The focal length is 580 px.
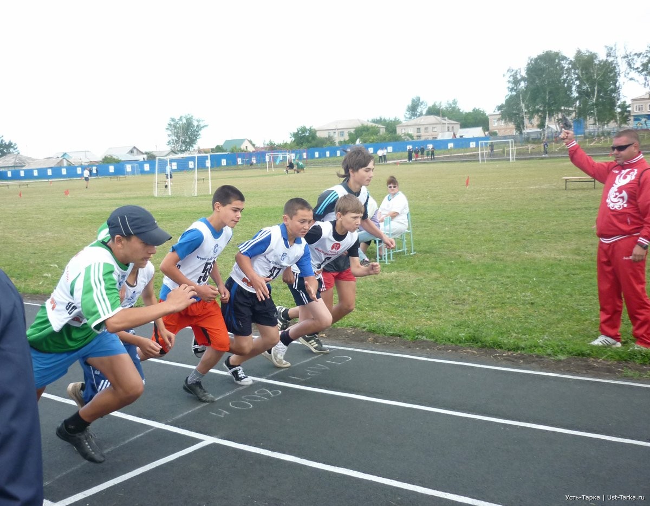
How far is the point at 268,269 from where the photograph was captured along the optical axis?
19.9 feet

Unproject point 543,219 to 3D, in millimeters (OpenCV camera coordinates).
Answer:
(6388, -984, 17031)

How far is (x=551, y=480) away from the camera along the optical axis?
13.3 feet

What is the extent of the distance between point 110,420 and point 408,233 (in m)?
11.7

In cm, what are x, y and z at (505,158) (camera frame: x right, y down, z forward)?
(1804, -949, 5822)

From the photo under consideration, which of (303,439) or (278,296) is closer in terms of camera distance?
(303,439)

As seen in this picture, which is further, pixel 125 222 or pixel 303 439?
pixel 303 439

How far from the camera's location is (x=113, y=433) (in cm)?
512

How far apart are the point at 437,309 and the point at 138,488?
5580 millimetres

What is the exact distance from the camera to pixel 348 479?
13.6 feet

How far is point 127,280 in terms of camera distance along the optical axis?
4871mm

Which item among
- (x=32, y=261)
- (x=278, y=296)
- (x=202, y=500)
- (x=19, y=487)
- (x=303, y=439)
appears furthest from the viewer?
(x=32, y=261)

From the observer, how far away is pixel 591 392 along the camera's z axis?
5.66 meters

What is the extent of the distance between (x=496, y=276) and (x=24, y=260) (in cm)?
1107

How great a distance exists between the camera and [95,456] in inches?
179

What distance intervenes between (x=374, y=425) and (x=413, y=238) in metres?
10.3

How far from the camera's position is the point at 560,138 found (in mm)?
7266

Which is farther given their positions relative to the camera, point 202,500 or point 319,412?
point 319,412

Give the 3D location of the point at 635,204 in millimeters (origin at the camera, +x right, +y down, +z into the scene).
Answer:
(3513, -545, 6574)

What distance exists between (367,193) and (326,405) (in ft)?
9.29

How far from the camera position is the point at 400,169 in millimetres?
51938

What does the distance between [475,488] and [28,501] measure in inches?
124

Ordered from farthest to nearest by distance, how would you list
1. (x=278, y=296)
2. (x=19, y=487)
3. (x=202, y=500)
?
(x=278, y=296) → (x=202, y=500) → (x=19, y=487)
